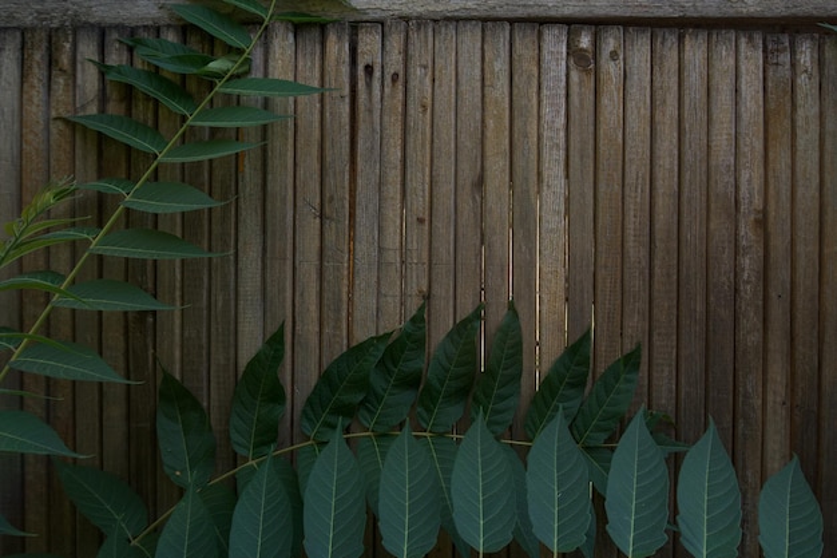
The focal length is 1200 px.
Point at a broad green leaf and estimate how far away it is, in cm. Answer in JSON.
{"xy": [558, 487], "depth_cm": 107.0}
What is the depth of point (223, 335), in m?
1.426
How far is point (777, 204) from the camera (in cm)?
143.6
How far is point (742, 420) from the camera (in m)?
1.432
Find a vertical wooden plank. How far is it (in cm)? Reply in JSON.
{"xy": [806, 252], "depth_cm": 143.4}
